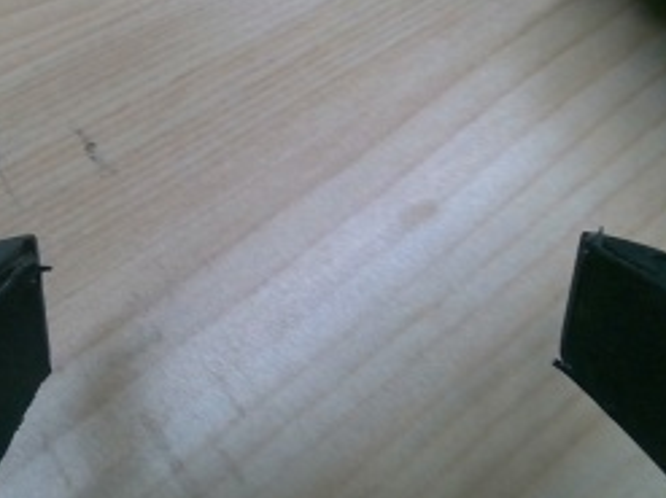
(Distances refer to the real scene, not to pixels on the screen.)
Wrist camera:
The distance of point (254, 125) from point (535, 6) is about 8 cm.
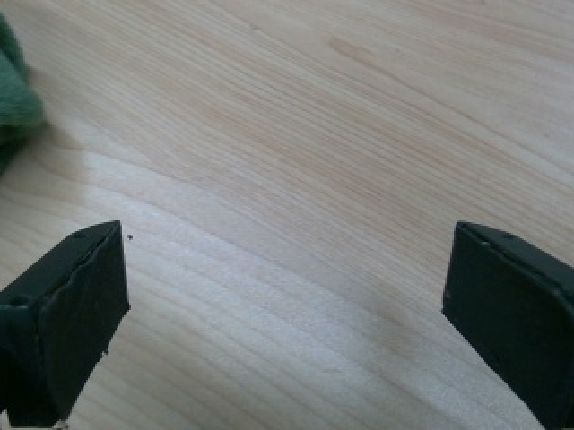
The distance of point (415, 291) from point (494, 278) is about 5 cm.
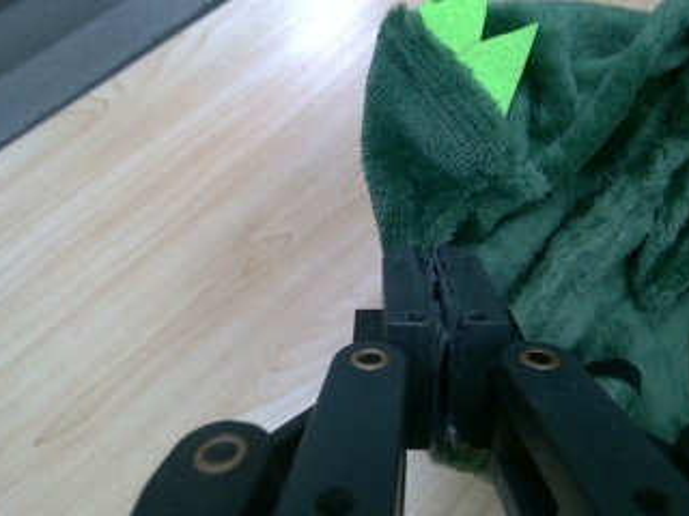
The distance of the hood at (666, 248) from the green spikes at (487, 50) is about 9 cm.
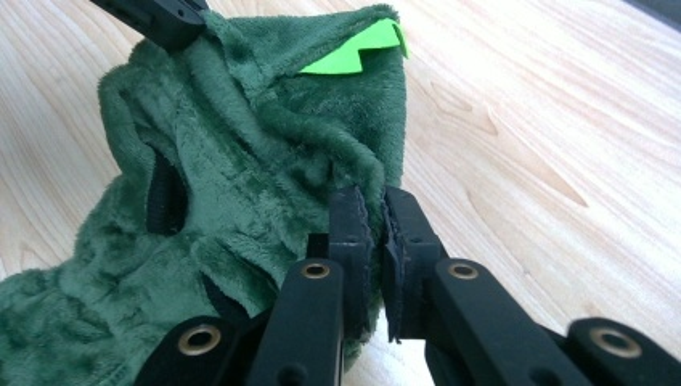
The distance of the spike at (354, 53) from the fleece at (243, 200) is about 7 cm.
